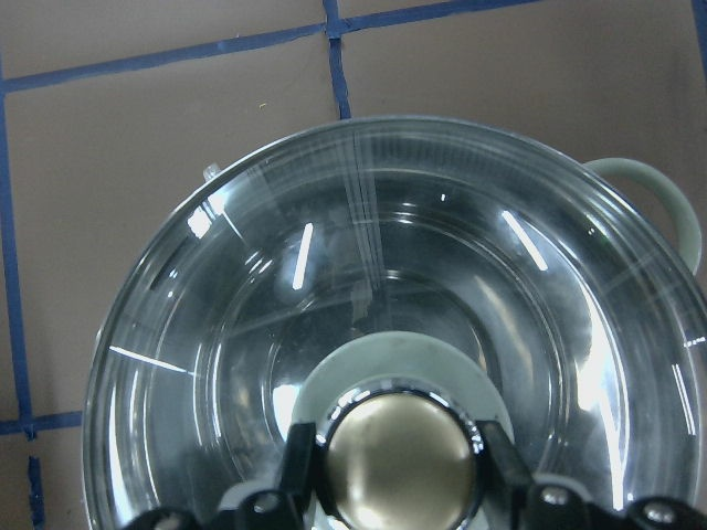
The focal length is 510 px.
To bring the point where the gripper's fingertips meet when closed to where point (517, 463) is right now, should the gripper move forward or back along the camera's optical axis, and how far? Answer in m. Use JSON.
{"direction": "back", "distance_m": 0.033}

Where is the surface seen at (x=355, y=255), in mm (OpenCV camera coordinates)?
(0, -5, 278)

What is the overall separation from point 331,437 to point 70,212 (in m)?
0.30

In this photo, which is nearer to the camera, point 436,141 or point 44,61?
point 436,141

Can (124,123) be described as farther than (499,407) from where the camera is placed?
Yes

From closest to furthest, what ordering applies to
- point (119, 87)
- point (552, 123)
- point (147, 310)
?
point (147, 310)
point (552, 123)
point (119, 87)

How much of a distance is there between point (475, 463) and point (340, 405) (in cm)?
3.9

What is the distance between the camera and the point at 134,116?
355 mm

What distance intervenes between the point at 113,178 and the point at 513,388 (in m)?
0.29

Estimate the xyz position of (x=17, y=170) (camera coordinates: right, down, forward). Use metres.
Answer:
(-0.237, -0.066, 0.359)

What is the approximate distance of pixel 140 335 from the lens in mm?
216

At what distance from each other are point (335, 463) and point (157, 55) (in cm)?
32.3

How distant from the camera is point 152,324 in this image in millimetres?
219

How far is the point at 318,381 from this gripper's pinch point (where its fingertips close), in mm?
31

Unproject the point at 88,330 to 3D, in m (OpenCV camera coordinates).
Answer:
(-0.181, 0.045, 0.349)

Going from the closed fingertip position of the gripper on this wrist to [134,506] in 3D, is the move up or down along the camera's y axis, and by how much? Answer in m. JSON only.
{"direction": "down", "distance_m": 0.041}

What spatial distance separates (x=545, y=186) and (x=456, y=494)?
0.426ft

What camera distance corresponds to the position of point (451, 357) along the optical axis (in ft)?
0.54

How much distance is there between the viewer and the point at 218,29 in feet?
1.16

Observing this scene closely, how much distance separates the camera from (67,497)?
13.51 inches

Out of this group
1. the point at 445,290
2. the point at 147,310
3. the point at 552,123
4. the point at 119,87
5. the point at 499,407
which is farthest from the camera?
the point at 119,87

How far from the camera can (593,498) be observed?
225 millimetres

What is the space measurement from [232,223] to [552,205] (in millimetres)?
137

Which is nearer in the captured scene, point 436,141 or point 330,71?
point 436,141

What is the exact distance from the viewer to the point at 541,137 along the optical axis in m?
0.34

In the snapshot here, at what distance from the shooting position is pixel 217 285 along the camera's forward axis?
0.24 meters

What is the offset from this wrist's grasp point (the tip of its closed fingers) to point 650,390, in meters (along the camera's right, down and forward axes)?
(0.107, -0.007, 0.046)
